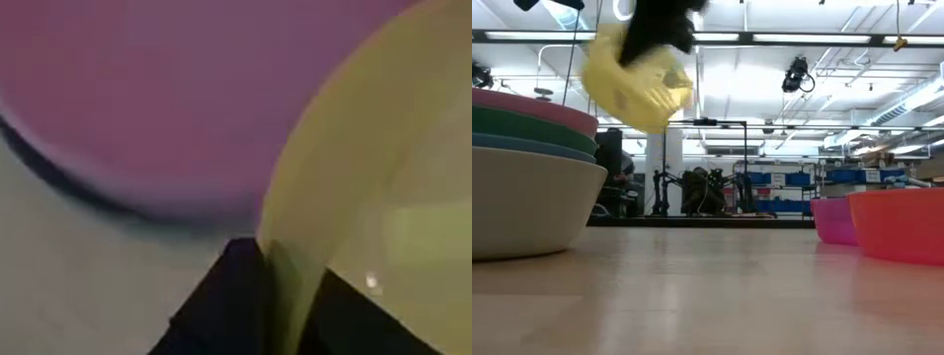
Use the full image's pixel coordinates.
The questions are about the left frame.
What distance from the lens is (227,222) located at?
26.9 centimetres

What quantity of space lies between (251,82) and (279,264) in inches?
7.25

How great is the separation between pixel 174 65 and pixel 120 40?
0.025 metres

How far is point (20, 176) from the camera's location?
26.5 centimetres

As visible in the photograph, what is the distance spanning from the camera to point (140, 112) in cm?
26.0

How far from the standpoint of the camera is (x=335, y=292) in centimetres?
8.2

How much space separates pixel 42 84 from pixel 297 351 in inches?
8.03

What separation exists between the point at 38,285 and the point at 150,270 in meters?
0.046

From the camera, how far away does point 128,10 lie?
0.269m

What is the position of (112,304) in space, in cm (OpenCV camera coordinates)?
(-5.0, 5.1, 26.1)

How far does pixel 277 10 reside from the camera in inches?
10.84

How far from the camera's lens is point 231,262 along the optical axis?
0.093m

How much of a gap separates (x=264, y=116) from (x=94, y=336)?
0.112 m

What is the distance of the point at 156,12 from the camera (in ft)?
0.889

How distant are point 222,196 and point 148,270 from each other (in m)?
0.044

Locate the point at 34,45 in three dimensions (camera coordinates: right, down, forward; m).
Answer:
(-0.082, -0.054, 0.256)

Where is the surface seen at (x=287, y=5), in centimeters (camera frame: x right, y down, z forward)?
(2.2, -7.4, 27.6)

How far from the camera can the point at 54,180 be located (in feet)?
0.872
